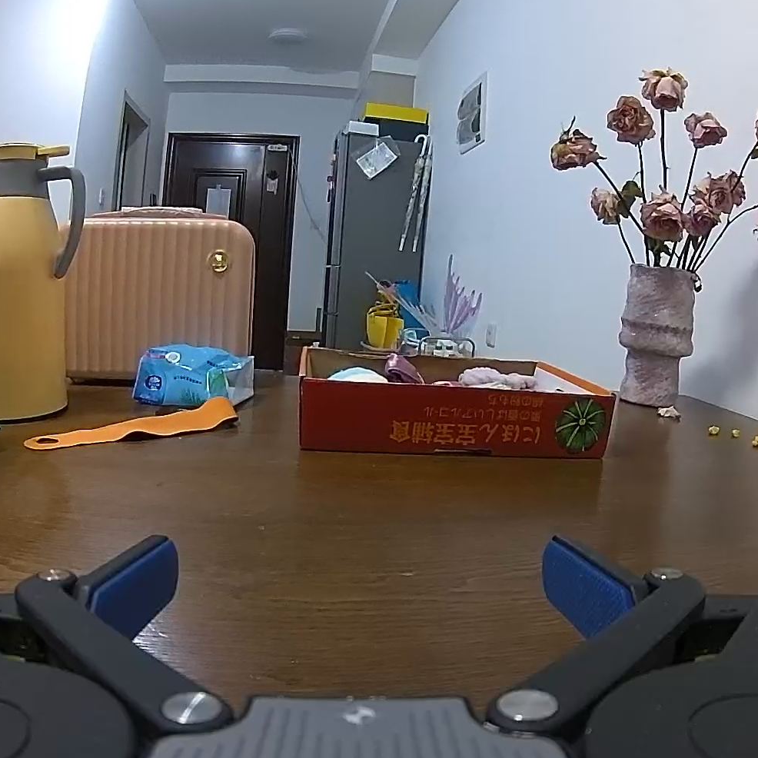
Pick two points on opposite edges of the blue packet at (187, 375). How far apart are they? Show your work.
True size: about 14.2 cm
Edges: (138, 372), (252, 381)
Apparent size = sqrt((252 - 138)^2 + (381 - 372)^2) = 114 px
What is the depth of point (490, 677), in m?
0.228
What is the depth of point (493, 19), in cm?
208.9
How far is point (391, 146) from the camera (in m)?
3.131
